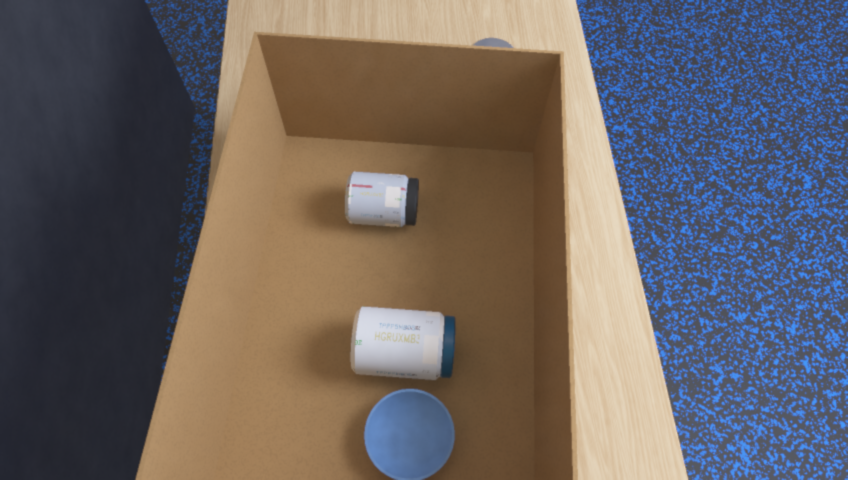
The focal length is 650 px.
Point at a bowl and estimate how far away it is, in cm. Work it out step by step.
Position in the image: (409, 434)
Endpoints: (364, 434), (453, 434)
Span in pixels = 453 - 364 = 89 px
True span ≈ 10.9 cm
Distance = focal length × true span / span in pixels = 650 × 10.9 / 89 = 79.6 cm
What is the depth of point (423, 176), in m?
1.001
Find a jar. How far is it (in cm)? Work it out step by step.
Position in the image: (403, 343)
Endpoints: (352, 339), (454, 347)
Span in pixels = √((454 - 352)² + (347 - 339)²) = 102 px
True span ≈ 12.4 cm
Distance = focal length × true span / span in pixels = 650 × 12.4 / 102 = 79.0 cm
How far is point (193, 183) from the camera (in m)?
1.920
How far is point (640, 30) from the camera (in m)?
2.224
